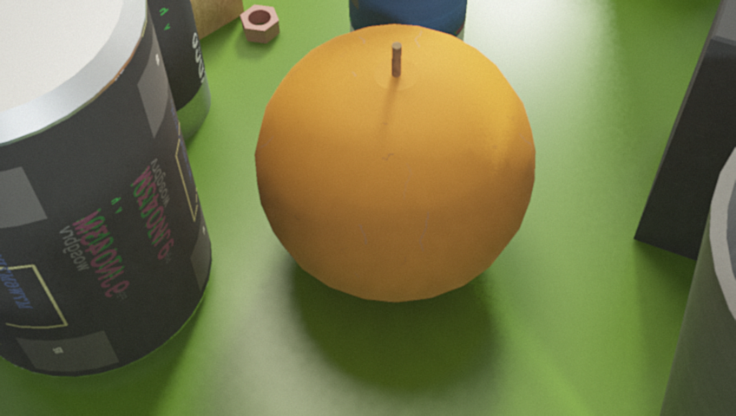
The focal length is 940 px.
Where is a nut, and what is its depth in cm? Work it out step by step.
Position in the image: (260, 17)
Edges: (243, 27), (278, 20)
Span in pixels = √((278 - 243)² + (27 - 20)²) = 36 px
True span ≈ 1.3 cm
Depth = focal length · true span / span in pixels = 940 · 1.3 / 36 = 33.9 cm
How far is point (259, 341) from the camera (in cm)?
28.0
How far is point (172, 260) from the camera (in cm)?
25.4
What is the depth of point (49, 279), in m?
0.227
